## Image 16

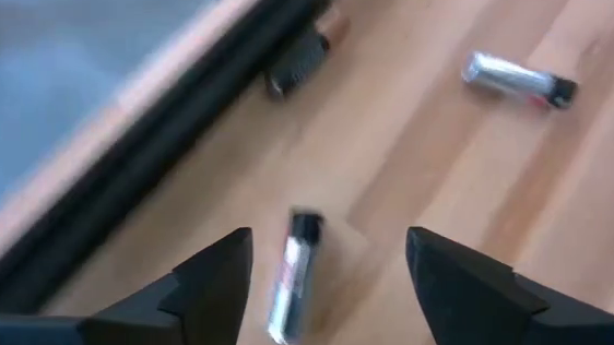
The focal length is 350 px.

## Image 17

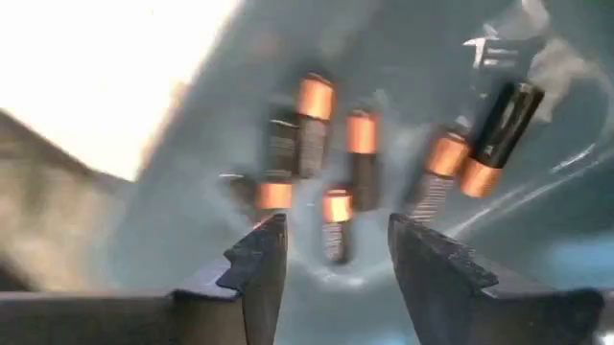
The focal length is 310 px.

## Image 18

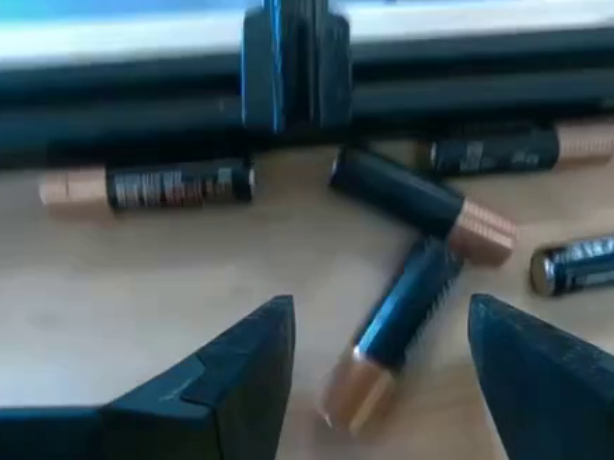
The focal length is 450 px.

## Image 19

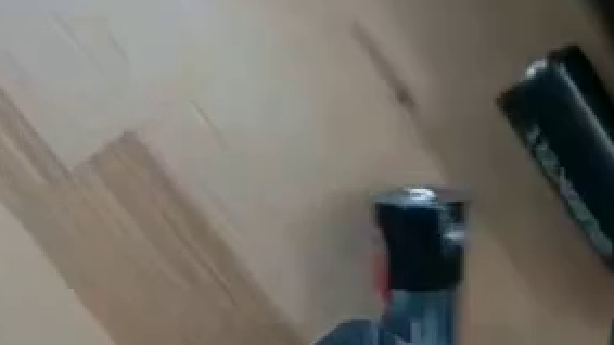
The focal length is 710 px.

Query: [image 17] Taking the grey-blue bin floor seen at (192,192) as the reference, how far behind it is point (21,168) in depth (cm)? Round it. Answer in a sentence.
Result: Measured from the camera, point (21,168) sits behind the grey-blue bin floor seen at (192,192) by 3 centimetres.
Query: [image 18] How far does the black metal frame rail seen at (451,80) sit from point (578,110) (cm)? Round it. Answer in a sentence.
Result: The distance from point (578,110) to the black metal frame rail seen at (451,80) is 4 centimetres.
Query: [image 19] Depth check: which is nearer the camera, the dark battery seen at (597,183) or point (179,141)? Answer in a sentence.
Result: For the dark battery seen at (597,183) versus point (179,141), closer to the camera is the dark battery seen at (597,183).
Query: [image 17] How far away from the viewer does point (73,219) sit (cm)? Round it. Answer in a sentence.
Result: Along the camera's viewing axis, point (73,219) is 24 centimetres out.
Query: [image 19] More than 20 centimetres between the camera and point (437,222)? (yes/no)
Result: no
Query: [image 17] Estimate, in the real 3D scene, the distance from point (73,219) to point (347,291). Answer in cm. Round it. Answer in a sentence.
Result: From point (73,219) to point (347,291) it is 22 centimetres.
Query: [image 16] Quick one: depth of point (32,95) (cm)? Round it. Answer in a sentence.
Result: The camera is separated from point (32,95) by 15 centimetres.
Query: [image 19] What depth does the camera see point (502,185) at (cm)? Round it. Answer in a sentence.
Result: Point (502,185) is at a depth of 11 centimetres.
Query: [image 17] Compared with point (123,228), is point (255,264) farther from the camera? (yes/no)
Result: no
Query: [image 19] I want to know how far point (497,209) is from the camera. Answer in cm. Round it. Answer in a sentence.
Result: Point (497,209) appears at a camera distance of 11 centimetres.
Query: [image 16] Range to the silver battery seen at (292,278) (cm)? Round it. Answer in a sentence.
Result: The distance between the camera and the silver battery seen at (292,278) comes out to 13 centimetres.
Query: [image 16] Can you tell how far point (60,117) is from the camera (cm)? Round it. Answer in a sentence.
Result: Point (60,117) appears at a camera distance of 14 centimetres.
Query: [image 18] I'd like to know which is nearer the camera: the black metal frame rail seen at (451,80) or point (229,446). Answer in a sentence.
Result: Of the black metal frame rail seen at (451,80) and point (229,446), nearest the camera position is point (229,446).
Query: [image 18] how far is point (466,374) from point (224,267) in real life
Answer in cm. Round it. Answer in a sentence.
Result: Point (224,267) and point (466,374) are 7 centimetres apart.
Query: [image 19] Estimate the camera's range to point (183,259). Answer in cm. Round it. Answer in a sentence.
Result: Point (183,259) has a depth from the camera of 12 centimetres.
